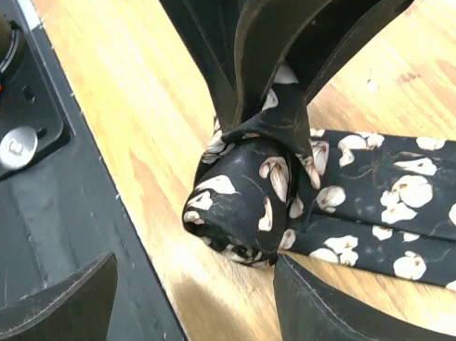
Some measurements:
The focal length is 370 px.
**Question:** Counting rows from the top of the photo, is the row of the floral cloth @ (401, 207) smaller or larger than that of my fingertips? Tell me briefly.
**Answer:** The row number is smaller for the floral cloth @ (401, 207).

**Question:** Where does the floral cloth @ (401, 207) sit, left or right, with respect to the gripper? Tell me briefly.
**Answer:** Right!

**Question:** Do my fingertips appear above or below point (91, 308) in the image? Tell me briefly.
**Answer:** In the image, the fingertips are above point (91, 308).

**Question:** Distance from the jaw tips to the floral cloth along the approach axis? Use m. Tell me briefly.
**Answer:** Estimated 0.028 meters.

